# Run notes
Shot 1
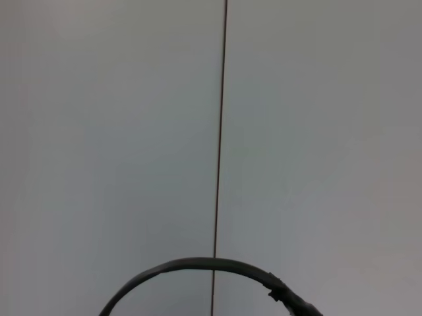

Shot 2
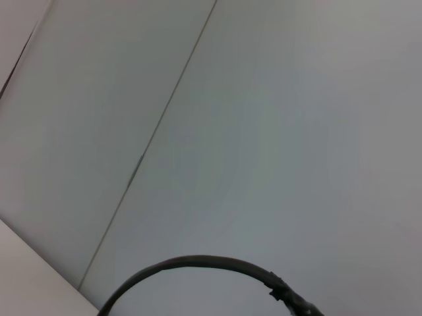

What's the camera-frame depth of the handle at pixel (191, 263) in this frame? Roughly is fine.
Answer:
47 cm
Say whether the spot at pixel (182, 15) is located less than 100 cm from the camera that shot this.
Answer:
yes
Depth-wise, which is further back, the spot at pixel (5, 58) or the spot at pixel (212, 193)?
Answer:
the spot at pixel (5, 58)
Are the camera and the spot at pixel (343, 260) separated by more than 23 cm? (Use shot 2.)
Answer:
yes
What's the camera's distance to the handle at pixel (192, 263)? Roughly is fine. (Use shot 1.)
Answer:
46 cm
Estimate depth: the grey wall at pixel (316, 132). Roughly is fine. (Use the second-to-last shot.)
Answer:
45 cm
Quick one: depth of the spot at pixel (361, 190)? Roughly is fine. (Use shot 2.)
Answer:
40 cm
